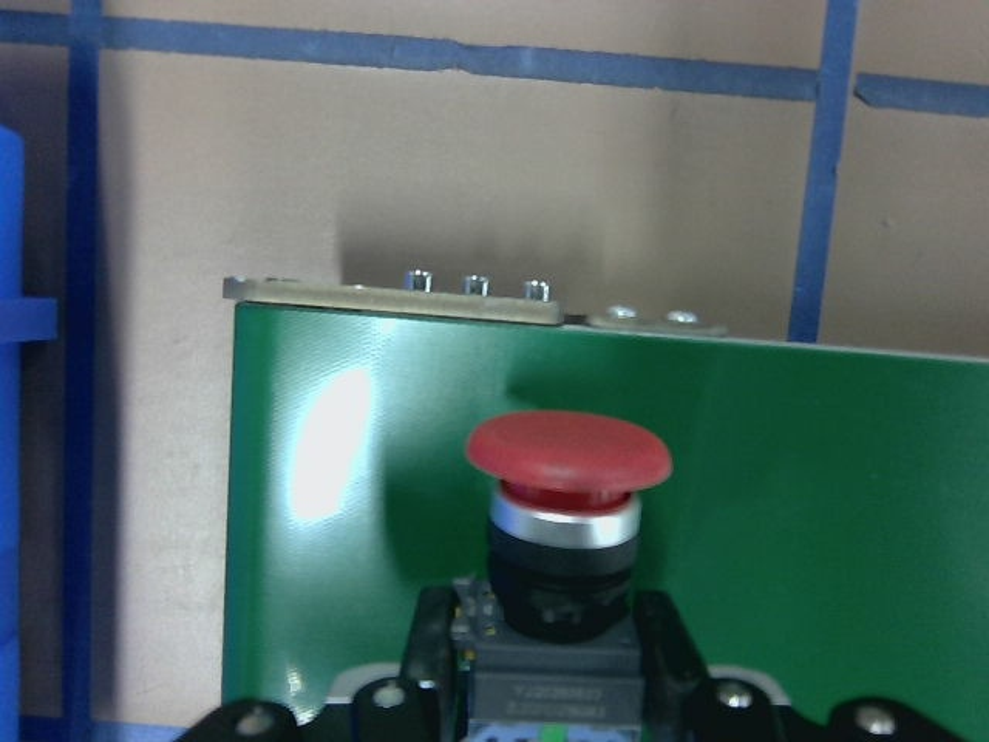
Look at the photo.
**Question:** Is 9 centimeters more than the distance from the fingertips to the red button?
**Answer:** Yep.

